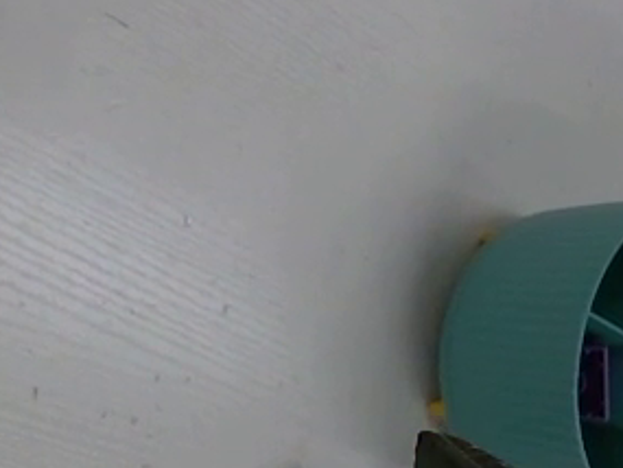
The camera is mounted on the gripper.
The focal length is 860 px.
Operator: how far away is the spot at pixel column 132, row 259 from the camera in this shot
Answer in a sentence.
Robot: Relative to the camera, the spot at pixel column 132, row 259 sits at a depth of 34.0 cm.
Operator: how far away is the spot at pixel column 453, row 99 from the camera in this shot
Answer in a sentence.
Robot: Relative to the camera, the spot at pixel column 453, row 99 sits at a depth of 44.7 cm.
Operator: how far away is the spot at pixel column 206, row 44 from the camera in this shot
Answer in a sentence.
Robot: Relative to the camera, the spot at pixel column 206, row 44 sits at a depth of 36.5 cm.
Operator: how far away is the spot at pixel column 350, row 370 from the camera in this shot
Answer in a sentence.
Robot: Relative to the camera, the spot at pixel column 350, row 370 sits at a depth of 40.3 cm.
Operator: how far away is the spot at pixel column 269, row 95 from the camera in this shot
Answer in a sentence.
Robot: Relative to the camera, the spot at pixel column 269, row 95 sits at a depth of 38.3 cm.
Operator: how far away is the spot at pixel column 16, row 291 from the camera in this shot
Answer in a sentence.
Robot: Relative to the camera, the spot at pixel column 16, row 291 sits at a depth of 31.0 cm.
